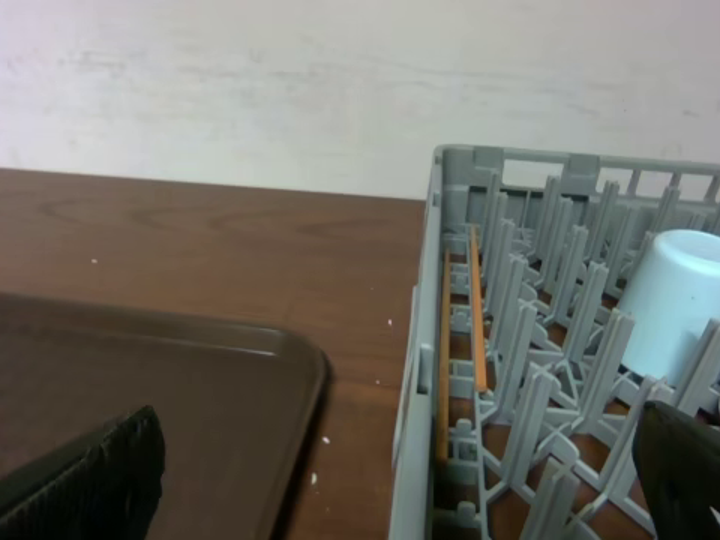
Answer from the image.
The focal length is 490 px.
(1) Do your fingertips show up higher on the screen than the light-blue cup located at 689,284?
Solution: No.
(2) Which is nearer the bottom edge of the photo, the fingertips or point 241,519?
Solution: Point 241,519.
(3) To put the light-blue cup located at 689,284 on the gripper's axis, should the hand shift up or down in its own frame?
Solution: Down.
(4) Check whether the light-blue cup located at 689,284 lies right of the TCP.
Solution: yes
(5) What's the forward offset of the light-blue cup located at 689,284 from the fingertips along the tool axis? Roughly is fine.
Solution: Approximately 0.19 m.
